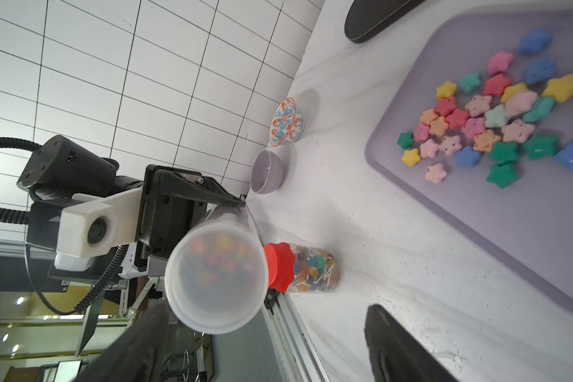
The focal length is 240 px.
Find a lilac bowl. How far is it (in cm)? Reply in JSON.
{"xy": [266, 159], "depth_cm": 66.2}
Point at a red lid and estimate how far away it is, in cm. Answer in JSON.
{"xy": [281, 259], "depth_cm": 36.3}
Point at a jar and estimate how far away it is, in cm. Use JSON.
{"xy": [302, 268], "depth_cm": 38.2}
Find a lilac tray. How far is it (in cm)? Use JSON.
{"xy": [541, 224], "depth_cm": 22.0}
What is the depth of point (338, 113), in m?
0.510
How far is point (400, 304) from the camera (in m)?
0.315
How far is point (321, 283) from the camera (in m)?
0.396
